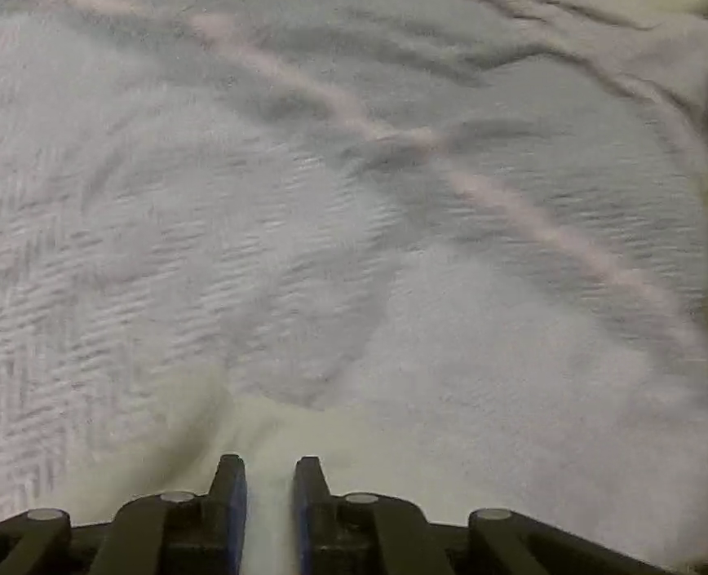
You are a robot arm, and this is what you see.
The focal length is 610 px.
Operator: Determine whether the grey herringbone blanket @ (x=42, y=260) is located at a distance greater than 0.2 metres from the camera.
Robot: No
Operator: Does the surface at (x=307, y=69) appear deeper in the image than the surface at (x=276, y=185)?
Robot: Yes
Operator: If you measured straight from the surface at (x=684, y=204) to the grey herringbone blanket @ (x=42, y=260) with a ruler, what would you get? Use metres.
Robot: 0.470 metres
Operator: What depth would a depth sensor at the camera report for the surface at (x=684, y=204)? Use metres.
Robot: 0.449 metres
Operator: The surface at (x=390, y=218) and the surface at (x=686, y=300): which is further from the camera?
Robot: The surface at (x=686, y=300)
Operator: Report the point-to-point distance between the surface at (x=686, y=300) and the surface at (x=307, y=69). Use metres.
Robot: 0.266 metres
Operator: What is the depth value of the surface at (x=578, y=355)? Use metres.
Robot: 0.249 metres
